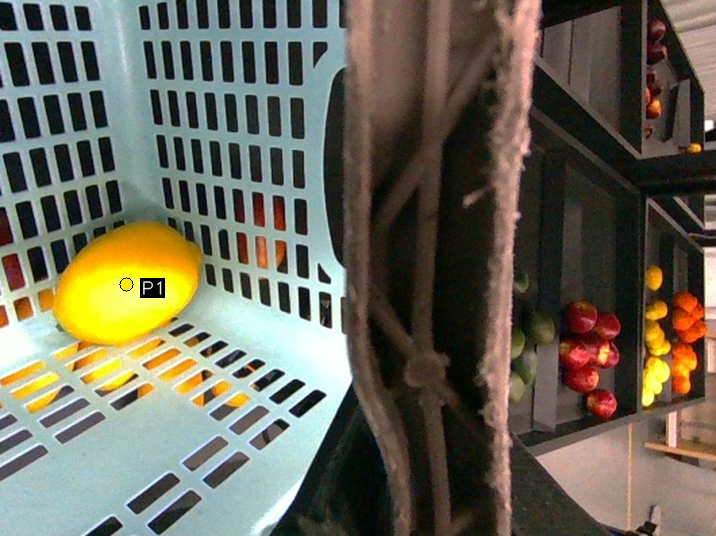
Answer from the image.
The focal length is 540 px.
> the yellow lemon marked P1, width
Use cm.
8.1
